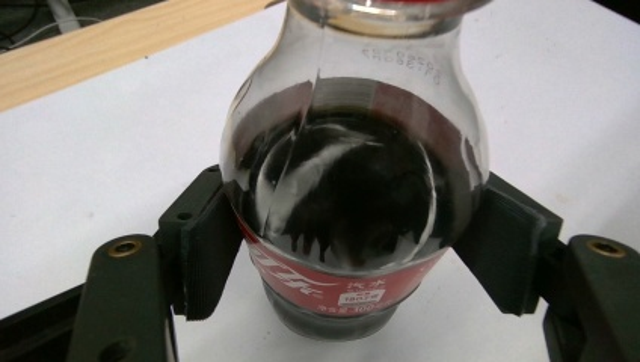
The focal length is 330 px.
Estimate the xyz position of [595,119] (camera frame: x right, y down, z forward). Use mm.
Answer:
(205, -46, 242)

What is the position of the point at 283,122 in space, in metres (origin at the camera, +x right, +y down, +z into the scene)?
(-0.008, -0.012, 0.070)

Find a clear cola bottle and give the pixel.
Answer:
(350, 187)

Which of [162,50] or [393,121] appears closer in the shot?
[393,121]

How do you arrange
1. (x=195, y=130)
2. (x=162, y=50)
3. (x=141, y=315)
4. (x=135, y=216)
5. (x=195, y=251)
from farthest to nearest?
(x=162, y=50) > (x=195, y=130) > (x=135, y=216) > (x=195, y=251) > (x=141, y=315)

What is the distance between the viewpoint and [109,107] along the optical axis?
0.732 ft

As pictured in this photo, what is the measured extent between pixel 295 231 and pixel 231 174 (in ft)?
0.074

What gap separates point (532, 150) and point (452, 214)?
7.45 inches

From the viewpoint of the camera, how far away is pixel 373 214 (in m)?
0.069

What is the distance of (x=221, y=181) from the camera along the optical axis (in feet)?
0.302

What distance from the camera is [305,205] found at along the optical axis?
69 millimetres

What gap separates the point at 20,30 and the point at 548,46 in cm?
165.1

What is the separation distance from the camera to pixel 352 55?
6.1 cm

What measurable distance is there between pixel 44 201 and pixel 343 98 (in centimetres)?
20.4

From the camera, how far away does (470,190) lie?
0.078 m

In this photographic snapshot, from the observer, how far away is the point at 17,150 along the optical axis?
202mm

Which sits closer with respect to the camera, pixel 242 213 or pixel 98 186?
pixel 242 213

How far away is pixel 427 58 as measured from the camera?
6.1 cm
